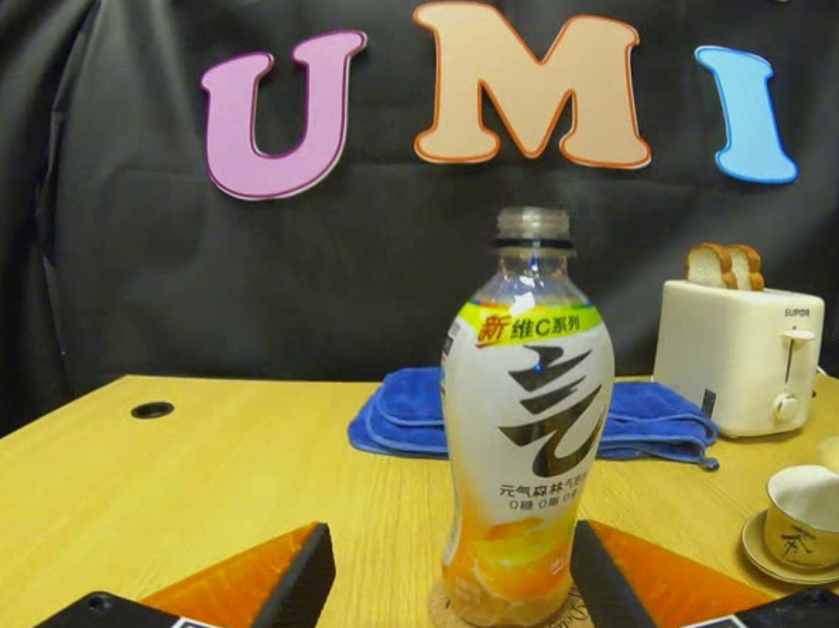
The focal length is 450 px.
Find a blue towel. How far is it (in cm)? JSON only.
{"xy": [658, 428], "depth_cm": 37.0}
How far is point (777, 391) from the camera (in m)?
0.35
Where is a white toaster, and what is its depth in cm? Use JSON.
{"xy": [733, 336], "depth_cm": 37.1}
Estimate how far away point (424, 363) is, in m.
0.66
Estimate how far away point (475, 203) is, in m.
0.62
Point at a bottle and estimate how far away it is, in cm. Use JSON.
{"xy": [527, 346], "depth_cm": 12.6}
